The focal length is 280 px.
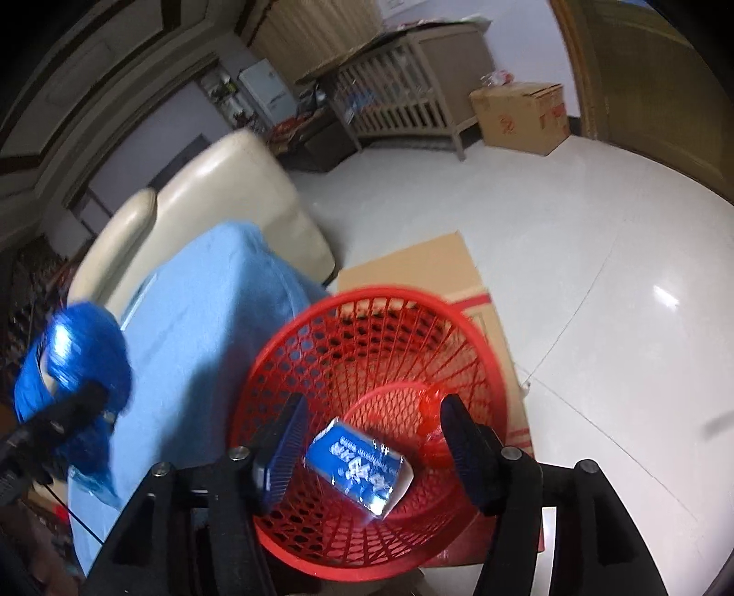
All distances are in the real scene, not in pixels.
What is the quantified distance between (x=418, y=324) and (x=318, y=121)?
8.427 ft

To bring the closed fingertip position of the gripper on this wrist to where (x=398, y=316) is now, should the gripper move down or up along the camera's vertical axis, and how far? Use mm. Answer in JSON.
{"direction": "up", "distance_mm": 43}

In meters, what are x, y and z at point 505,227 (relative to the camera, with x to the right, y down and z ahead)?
(0.537, -0.380, 0.992)

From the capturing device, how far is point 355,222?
1511 mm

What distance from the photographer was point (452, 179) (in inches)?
53.20

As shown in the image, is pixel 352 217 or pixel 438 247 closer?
pixel 438 247

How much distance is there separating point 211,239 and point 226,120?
447.8 cm

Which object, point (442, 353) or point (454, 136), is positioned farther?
point (454, 136)

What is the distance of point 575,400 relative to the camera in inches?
21.91

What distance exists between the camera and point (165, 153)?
2.88 metres

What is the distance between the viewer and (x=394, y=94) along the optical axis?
1351 millimetres

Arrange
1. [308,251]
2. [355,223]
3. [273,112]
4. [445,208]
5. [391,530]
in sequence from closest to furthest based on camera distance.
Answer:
1. [391,530]
2. [308,251]
3. [445,208]
4. [355,223]
5. [273,112]

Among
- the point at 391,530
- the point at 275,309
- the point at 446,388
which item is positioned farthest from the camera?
the point at 275,309

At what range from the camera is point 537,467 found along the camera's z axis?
0.06 m

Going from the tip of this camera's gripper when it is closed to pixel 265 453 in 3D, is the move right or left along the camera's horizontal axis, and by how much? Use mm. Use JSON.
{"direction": "left", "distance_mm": 33}

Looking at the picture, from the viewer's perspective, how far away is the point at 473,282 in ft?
1.24

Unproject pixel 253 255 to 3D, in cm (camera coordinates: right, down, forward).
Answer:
(-15.6, -8.9, 34.6)

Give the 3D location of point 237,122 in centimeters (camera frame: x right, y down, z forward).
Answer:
(-212.0, -318.7, 328.4)

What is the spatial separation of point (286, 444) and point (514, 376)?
0.27m

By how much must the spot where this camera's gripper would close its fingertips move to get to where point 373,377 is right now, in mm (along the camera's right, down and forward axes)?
(2, 29, 206)

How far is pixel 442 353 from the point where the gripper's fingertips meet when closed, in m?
0.14

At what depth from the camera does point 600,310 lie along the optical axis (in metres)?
0.63

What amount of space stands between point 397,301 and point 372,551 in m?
0.20

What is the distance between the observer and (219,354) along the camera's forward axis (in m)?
0.23

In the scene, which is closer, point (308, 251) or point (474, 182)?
point (308, 251)

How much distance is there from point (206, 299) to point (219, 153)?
61.3 centimetres

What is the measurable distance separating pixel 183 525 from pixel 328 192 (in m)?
2.21
